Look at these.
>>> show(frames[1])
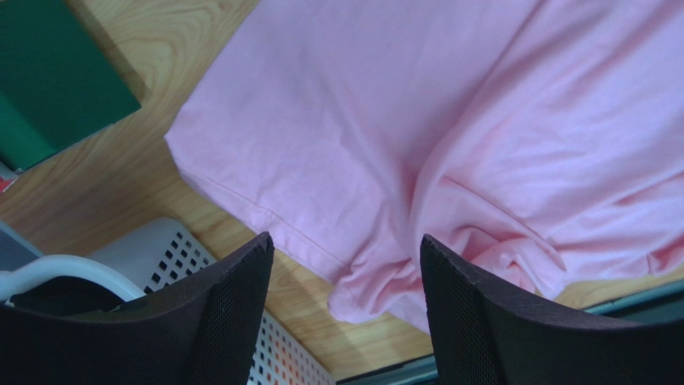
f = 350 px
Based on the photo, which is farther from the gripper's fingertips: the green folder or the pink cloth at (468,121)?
the green folder
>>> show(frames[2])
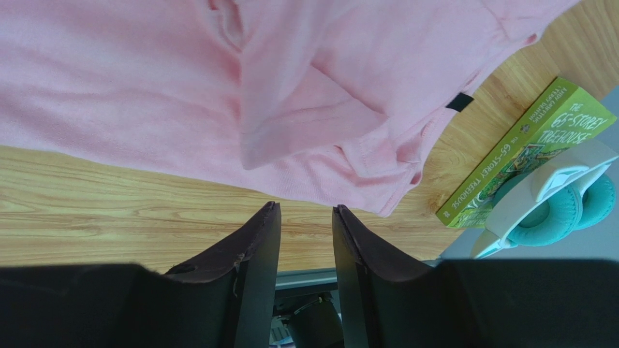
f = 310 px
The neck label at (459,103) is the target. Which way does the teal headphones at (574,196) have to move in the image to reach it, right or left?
left
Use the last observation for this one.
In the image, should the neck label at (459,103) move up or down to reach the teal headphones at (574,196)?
down
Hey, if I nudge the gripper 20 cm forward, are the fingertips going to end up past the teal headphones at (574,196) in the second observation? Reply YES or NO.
YES
